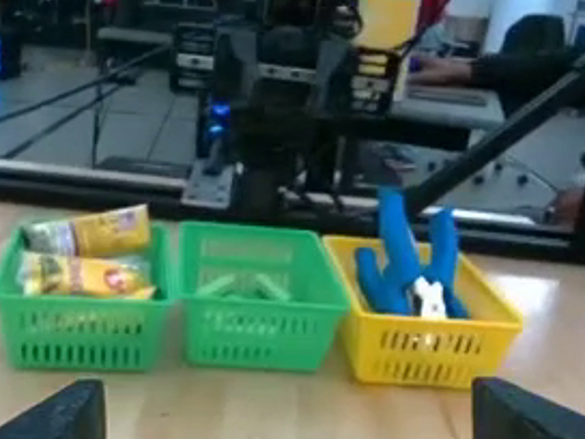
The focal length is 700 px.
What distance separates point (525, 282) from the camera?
718mm

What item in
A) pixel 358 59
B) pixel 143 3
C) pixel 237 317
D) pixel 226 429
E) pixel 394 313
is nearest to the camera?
pixel 226 429

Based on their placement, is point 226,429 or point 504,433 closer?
point 504,433

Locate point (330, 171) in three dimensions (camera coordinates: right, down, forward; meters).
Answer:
(0.039, -0.053, 0.796)

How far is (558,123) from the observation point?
81.6cm

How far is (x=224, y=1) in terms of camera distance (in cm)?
143.3

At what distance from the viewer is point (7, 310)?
40.6cm

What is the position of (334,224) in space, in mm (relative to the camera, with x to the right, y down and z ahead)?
(43, 7, 771)

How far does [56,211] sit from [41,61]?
15.943 feet

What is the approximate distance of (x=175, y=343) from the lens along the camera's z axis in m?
0.493

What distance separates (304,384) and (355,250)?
0.491ft

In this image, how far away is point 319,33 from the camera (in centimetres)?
58.7

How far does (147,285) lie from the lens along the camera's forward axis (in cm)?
48.7

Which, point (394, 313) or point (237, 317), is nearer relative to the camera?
point (237, 317)

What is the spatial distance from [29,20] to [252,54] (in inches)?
196.14

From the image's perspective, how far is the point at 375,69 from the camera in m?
0.601

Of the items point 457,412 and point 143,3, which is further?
point 143,3

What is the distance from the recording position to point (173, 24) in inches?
56.32

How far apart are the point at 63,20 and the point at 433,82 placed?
430.9 centimetres

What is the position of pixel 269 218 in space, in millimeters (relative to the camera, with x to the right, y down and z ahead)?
(-27, 0, 766)

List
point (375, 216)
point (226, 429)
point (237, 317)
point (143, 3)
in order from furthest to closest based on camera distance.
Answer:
point (143, 3)
point (375, 216)
point (237, 317)
point (226, 429)

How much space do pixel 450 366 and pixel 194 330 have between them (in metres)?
0.172

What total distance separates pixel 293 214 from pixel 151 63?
78.3 cm
